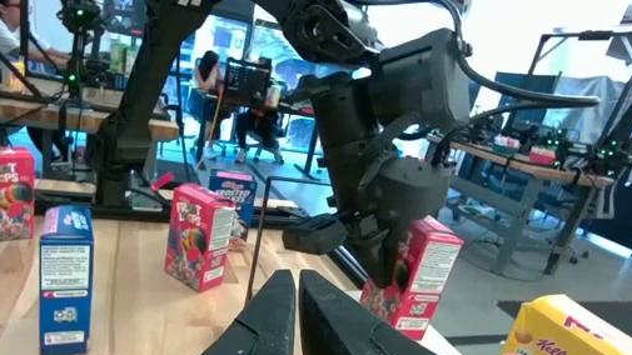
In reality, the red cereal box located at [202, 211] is 3.2 inches wide.
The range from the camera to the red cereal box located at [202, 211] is 19.8 inches.
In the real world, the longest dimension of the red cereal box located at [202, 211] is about 5.1 inches.
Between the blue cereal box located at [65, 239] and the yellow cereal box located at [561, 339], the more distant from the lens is the blue cereal box.
